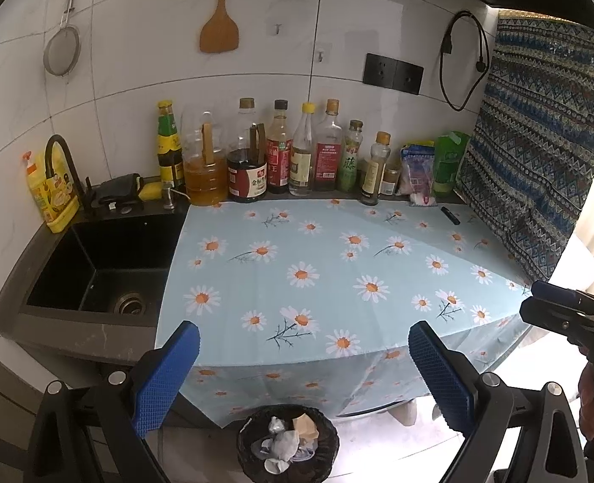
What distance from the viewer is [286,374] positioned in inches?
15.05

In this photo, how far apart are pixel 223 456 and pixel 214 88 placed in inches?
51.38

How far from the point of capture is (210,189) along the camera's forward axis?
0.62m

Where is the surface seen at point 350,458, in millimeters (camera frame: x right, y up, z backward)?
(225, -943, -828)

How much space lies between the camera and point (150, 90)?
0.51 metres

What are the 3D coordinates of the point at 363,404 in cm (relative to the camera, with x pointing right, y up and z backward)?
(18.6, -46.0, -61.6)

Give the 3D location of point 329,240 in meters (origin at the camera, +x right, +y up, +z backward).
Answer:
(0.070, 0.002, -0.562)

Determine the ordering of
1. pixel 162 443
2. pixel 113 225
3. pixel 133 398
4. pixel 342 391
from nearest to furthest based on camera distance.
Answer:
1. pixel 133 398
2. pixel 342 391
3. pixel 113 225
4. pixel 162 443

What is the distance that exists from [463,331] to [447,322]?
4.0 centimetres

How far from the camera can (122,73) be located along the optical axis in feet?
1.50

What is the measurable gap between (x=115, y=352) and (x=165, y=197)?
40.6cm

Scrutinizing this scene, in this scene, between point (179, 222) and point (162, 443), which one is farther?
point (162, 443)

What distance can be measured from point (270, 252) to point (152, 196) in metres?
0.40

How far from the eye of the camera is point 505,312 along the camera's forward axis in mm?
419

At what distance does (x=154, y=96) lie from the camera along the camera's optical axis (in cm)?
52.2

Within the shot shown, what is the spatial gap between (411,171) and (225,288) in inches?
23.33

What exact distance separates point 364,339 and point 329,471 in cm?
39.5

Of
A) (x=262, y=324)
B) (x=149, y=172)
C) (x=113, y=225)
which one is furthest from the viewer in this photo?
(x=149, y=172)

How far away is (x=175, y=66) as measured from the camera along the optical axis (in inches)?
19.07

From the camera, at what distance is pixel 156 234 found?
24.90 inches

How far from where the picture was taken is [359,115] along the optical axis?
63.8 centimetres

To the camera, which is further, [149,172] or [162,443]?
[162,443]

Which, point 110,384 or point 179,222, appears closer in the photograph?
point 110,384
